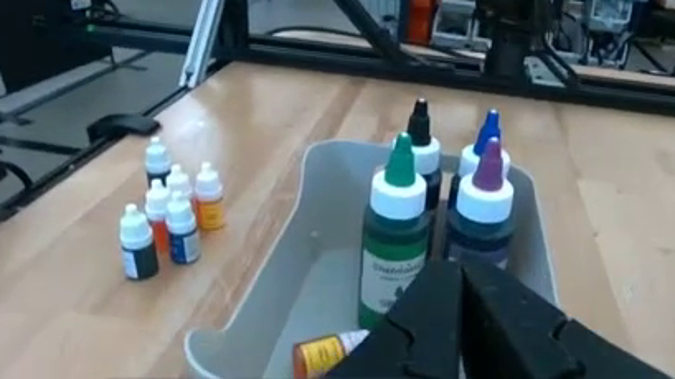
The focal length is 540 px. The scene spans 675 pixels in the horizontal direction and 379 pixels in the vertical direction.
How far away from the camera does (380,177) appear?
270 mm

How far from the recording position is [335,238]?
14.53 inches

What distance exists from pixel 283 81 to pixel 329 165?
0.354 metres

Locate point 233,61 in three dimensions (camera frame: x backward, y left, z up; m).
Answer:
(-0.722, 0.135, 0.169)

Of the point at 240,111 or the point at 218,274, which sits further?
the point at 240,111

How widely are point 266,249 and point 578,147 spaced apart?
1.157 feet

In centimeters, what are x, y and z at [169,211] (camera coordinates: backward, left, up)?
(-34.6, 10.3, -1.4)

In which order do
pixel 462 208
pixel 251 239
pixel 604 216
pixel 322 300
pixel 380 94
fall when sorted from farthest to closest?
pixel 380 94 → pixel 604 216 → pixel 251 239 → pixel 322 300 → pixel 462 208

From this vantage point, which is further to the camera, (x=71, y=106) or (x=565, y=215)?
(x=71, y=106)

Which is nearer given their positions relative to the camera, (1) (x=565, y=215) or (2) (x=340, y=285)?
(2) (x=340, y=285)

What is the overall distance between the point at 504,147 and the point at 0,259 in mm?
426

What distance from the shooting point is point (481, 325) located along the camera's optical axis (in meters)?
0.081

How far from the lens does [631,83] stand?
68.4cm

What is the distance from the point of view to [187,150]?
0.502 m

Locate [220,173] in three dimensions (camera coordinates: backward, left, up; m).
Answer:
(-0.468, 0.098, 0.013)

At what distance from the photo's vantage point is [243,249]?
1.238 feet

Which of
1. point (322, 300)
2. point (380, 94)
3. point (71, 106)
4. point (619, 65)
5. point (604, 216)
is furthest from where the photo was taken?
point (71, 106)

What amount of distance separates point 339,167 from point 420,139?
73 mm

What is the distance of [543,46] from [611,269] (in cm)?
37.8

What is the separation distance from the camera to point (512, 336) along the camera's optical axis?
67 mm

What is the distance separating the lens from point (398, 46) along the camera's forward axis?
0.682 metres

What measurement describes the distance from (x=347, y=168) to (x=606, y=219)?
22.9 cm

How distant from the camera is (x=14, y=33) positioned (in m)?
2.609
